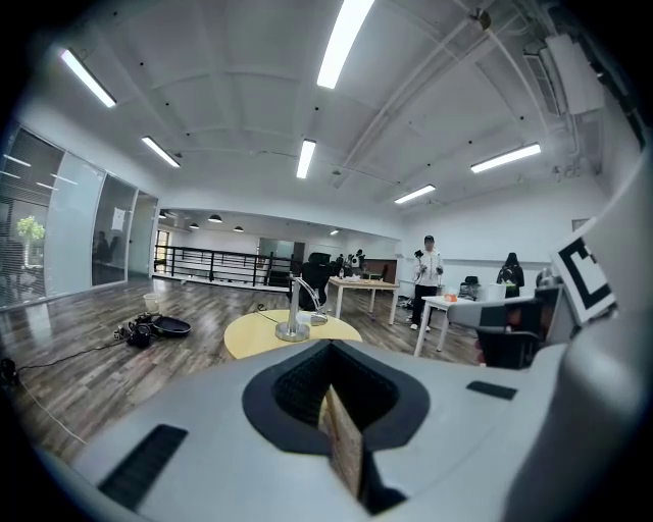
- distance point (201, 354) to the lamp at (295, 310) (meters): 1.43
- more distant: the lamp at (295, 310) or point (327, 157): point (327, 157)
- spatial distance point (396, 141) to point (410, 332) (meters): 3.58
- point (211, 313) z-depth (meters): 2.07
